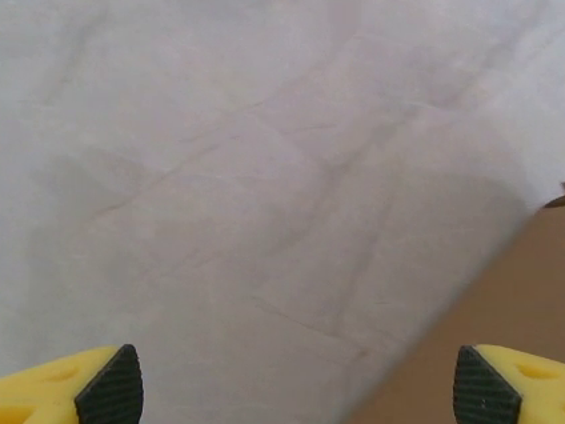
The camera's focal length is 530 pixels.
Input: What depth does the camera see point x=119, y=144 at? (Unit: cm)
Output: 19.3
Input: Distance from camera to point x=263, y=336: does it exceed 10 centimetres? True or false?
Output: true
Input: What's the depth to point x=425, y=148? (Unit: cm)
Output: 23.7
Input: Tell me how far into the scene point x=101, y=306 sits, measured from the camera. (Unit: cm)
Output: 19.6
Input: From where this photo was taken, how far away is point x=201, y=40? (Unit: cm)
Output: 20.0
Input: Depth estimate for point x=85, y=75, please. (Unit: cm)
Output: 18.8
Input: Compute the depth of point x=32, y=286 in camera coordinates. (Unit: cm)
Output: 18.8
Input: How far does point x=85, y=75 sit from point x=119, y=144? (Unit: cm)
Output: 2.8
